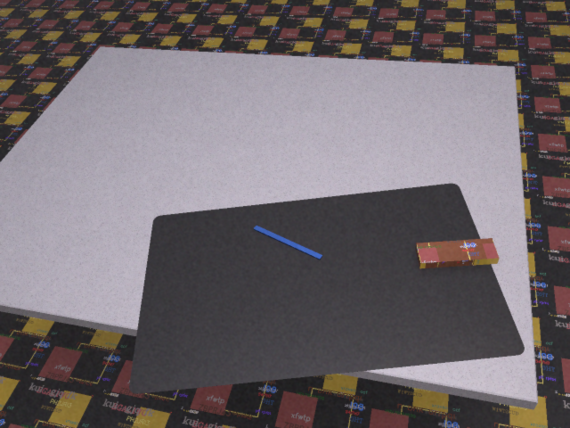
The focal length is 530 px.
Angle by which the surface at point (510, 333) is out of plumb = 90°
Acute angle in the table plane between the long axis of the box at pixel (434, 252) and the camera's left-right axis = 1°
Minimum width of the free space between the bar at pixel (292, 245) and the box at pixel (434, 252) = 17.3 cm
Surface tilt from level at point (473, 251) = 0°
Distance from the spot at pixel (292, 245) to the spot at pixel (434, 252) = 26.1 cm
